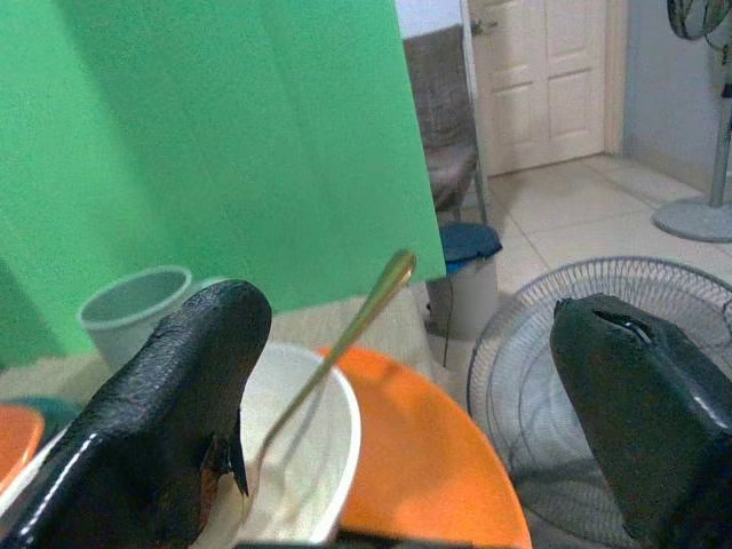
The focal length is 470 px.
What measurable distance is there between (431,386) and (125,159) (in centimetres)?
27.9

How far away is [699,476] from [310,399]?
17.5cm

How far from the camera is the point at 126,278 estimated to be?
360 mm

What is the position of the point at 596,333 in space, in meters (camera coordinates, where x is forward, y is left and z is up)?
(0.084, -0.041, -0.010)

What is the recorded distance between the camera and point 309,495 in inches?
7.98

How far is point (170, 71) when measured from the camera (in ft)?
1.045

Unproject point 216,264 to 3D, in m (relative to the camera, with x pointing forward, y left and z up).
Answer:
(0.390, 0.127, 0.009)

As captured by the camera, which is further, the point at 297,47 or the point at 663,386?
the point at 297,47

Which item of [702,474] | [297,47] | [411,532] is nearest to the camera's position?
[702,474]

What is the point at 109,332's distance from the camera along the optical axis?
0.967ft

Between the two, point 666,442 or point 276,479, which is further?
point 276,479

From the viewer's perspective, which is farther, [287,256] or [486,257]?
[486,257]

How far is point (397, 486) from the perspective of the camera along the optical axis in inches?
8.30

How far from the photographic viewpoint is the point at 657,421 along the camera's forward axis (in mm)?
69

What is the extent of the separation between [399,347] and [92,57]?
29.2 centimetres

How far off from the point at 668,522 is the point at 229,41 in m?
0.337

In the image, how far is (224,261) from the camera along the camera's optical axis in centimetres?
38.9

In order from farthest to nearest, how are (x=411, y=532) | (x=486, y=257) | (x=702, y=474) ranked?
(x=486, y=257) > (x=411, y=532) > (x=702, y=474)

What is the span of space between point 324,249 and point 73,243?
0.675ft

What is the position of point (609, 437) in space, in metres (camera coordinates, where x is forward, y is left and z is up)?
(0.081, -0.042, -0.028)

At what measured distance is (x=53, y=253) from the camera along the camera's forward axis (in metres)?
0.387

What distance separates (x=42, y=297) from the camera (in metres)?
0.406

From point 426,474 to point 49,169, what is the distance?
1.143 ft
